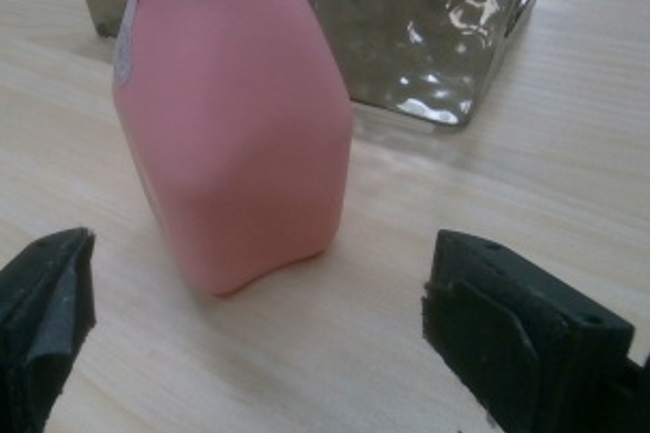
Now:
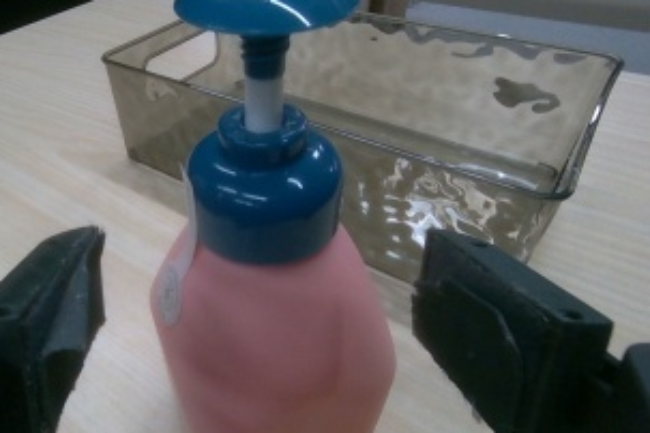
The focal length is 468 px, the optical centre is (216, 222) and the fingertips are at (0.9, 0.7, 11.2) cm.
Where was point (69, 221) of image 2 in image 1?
[42, 95]
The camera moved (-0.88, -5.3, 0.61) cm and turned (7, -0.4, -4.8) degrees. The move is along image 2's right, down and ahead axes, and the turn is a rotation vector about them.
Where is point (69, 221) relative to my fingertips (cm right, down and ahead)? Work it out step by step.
In image 1: (42, 95)
Lens distortion: small
Without the rotation = (42, 95) rotated by (-7, 0.4, 4.8) degrees = (59, 141)
Disparity in y = 141 - 221 = -80 px
Pixels from centre = 141 - 222 = -81 px
Depth = (focal length · move down - pixels from centre · move ahead) / disparity = (468 · (-5.3) - (-81) · 0.61) / (-80) = (-2480.4 - (-49.41)) / (-80) = -2430.99 / (-80) = 30.4 cm
Right of the camera = (x - centre x) · depth / focal length = (69 - 216) · 30.4 / 468 = -9.5 cm
Down from the camera = (y - centre y) · depth / focal length = (221 - 222) · 30.4 / 468 = -0.1 cm
From the fingertips = (right, down, depth) - fingertips = (-9.5, -0.1, 30.4) - (0.9, 0.7, 11.2) = (-10.4, -0.8, 19.2) cm
Between the fingers? no
